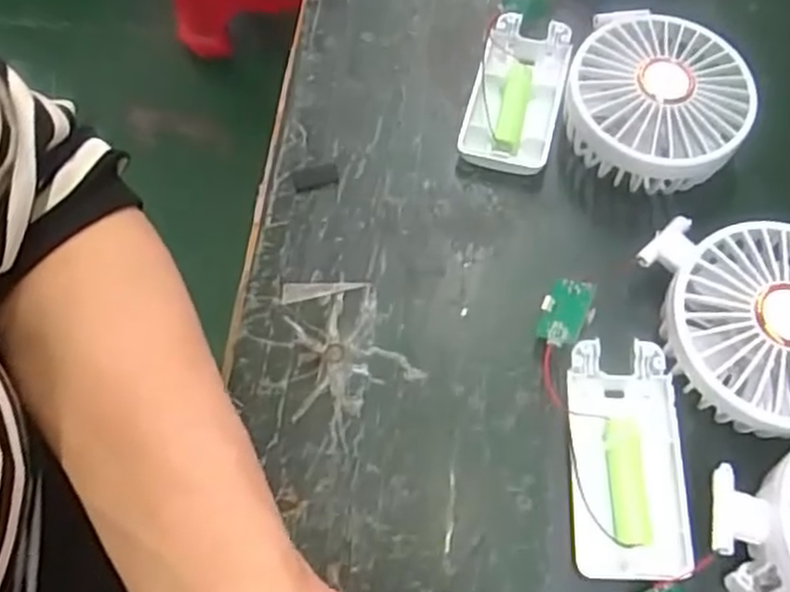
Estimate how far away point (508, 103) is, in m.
0.382
